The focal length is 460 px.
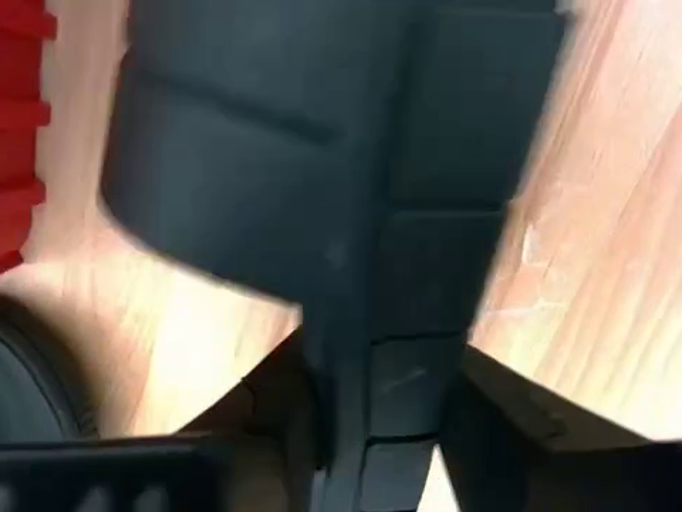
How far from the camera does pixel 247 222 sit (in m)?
0.069

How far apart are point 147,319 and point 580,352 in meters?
0.169

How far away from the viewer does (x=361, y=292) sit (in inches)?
2.73

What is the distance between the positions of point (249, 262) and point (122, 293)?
0.478 ft

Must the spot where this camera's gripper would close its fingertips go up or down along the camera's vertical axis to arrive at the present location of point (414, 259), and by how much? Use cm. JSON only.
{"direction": "up", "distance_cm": 2.0}

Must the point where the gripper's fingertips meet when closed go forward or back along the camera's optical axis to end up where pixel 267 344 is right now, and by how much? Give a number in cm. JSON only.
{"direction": "forward", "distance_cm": 7.5}

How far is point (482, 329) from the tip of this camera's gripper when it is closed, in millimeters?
71

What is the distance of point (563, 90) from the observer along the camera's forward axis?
142 millimetres

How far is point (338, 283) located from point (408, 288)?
0.034ft

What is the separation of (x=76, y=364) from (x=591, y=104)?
225 mm

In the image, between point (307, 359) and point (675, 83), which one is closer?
point (307, 359)

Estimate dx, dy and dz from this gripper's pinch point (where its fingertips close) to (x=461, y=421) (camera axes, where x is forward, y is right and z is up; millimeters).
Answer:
(-28, 14, -9)

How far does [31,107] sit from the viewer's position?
0.165 m

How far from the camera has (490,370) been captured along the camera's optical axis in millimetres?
82

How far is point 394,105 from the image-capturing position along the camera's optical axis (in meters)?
0.058

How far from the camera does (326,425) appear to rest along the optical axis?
0.082m

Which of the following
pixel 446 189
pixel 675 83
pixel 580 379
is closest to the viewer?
pixel 446 189

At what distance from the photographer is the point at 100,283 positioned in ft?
0.637

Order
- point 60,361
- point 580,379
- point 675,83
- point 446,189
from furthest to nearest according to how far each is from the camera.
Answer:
point 60,361 → point 580,379 → point 675,83 → point 446,189

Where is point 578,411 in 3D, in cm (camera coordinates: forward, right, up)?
(6.7, 3.5, -2.3)

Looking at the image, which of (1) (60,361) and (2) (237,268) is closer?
(2) (237,268)

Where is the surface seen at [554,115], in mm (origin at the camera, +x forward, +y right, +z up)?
(145, 66, 44)

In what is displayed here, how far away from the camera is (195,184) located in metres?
0.069

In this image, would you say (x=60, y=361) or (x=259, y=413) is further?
(x=60, y=361)

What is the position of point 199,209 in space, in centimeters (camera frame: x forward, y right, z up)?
(7.1, -2.2, 0.7)

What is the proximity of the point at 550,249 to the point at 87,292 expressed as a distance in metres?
0.186

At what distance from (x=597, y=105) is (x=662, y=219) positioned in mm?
41
